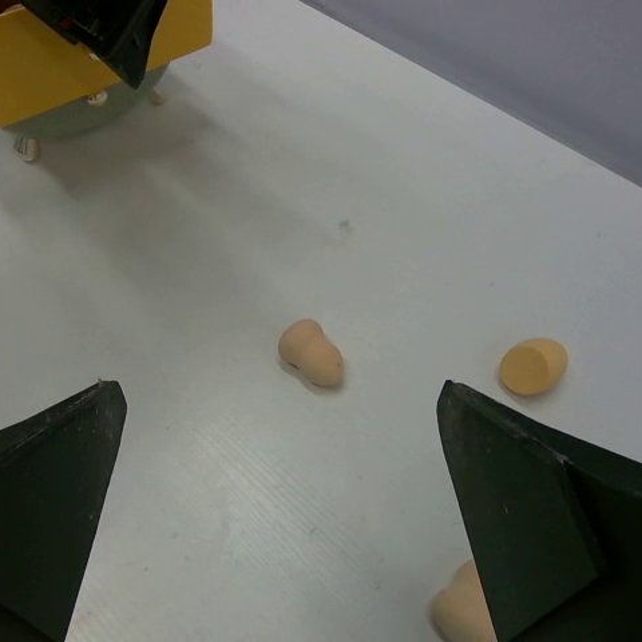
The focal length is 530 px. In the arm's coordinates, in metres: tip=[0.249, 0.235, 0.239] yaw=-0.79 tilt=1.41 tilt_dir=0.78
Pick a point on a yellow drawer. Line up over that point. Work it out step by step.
Yellow drawer: at (55, 60)
Spot straight below the gripper: (274, 539)
Gap right in the picture: about -0.178 m
Gap up in the picture: about 0.336 m
Picture right, in the arm's axes = (cos(yaw), sin(yaw)) = (cos(-0.79), sin(-0.79)) = (0.704, -0.710)
Picture up, in the arm's axes = (-sin(yaw), cos(yaw)) = (0.710, 0.704)
Move = gap right * picture right + gap up * picture up = -0.178 * (0.704, -0.710) + 0.336 * (0.710, 0.704) = (0.113, 0.363) m
New position = tip + move = (0.249, 0.235) + (0.113, 0.363) = (0.362, 0.598) m
Distance to move = sqrt(0.113^2 + 0.363^2) = 0.380 m
Lined up before the move (within 0.02 m)? 0.380 >= 0.02, so no
